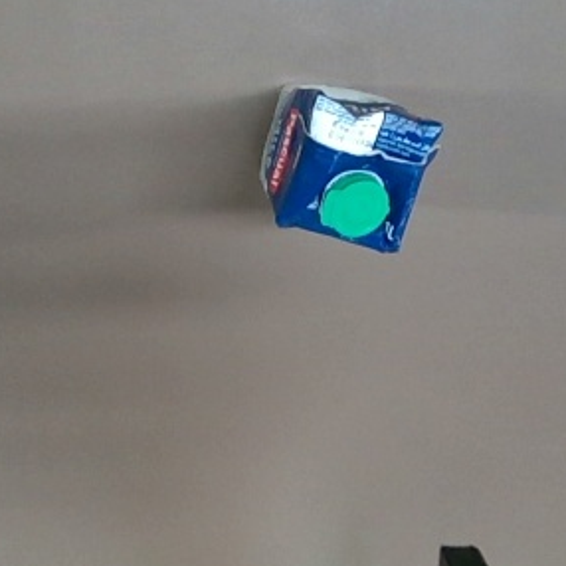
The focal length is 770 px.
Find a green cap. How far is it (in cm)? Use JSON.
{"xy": [353, 200], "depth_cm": 37.1}
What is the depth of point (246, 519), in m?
0.665
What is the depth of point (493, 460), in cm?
65.2
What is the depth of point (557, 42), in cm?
54.3
